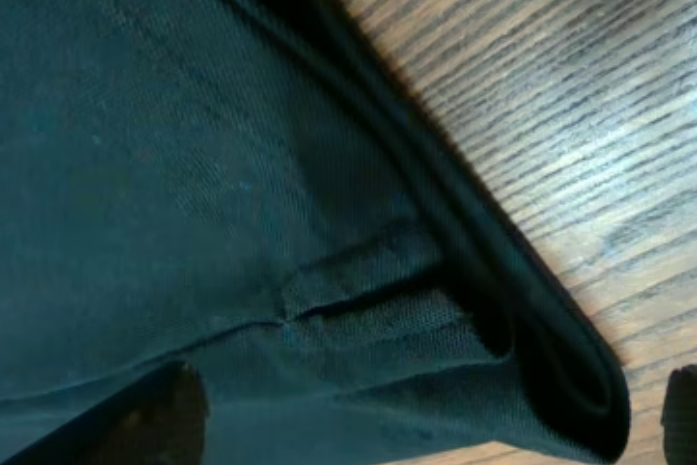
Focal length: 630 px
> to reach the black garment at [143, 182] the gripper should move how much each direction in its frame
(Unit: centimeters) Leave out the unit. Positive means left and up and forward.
(+6.5, +1.0, +5.3)
